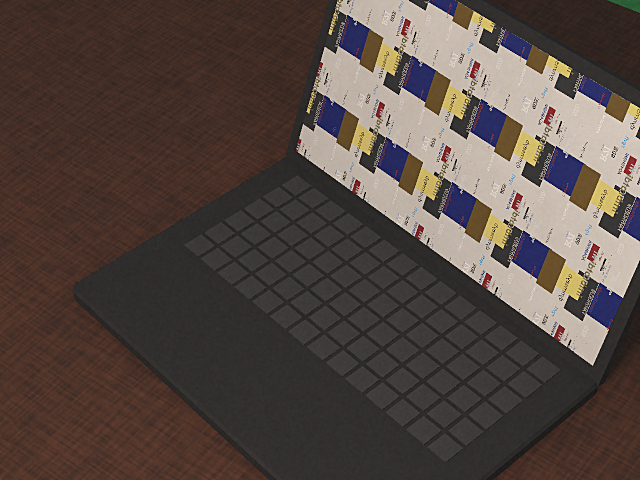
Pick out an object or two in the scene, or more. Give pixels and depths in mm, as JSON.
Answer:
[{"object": "laptop", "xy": [404, 255], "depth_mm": 994}]

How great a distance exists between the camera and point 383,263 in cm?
99.0

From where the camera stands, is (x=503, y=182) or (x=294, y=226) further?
(x=294, y=226)

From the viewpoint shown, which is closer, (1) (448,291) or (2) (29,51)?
(1) (448,291)

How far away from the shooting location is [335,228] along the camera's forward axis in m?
1.015

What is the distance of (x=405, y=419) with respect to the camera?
2.915ft

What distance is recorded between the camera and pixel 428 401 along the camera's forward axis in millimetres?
899

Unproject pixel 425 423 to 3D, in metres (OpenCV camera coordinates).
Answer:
(0.068, 0.118, 0.886)

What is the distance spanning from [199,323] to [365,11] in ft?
0.827

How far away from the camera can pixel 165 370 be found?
3.016 ft

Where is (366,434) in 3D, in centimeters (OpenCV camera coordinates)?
(3.0, 12.5, 88.1)

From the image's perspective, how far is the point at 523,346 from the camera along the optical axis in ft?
3.059

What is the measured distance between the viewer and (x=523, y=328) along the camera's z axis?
945 millimetres

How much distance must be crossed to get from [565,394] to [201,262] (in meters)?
0.275

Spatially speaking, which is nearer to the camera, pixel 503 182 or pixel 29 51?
pixel 503 182

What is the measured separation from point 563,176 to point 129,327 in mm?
311

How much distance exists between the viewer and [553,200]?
0.905 m

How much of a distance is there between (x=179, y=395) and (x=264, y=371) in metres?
0.059
